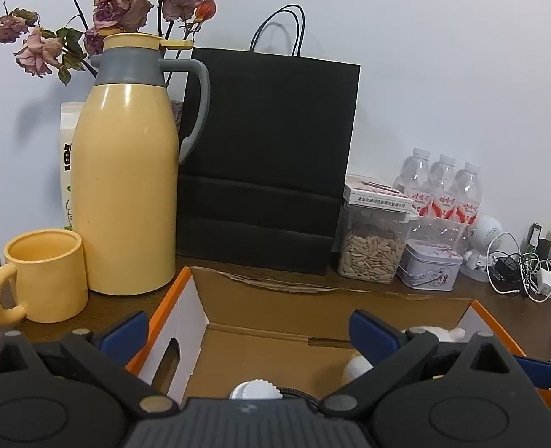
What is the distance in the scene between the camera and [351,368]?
0.20 meters

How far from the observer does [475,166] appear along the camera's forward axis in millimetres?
532

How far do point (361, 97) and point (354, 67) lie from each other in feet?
0.44

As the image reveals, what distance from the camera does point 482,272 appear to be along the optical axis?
56.9cm

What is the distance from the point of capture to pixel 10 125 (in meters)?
0.51

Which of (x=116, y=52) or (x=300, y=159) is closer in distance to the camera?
(x=116, y=52)

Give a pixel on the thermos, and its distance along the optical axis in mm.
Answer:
(125, 206), 318 mm

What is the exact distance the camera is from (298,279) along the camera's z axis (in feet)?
1.54

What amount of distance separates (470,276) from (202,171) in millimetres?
566

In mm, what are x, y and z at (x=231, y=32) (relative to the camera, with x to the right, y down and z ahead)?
(-72, -345, 487)

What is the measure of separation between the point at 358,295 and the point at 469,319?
0.479ft

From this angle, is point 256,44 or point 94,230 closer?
point 94,230

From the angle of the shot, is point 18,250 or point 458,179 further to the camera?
point 458,179

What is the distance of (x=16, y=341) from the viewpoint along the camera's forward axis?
66mm

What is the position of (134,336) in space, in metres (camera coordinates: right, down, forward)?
(-0.058, 0.046, 0.115)

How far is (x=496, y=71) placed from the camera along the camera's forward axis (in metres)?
0.50

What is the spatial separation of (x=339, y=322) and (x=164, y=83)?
0.34 metres

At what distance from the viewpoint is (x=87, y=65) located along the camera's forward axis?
0.37 meters
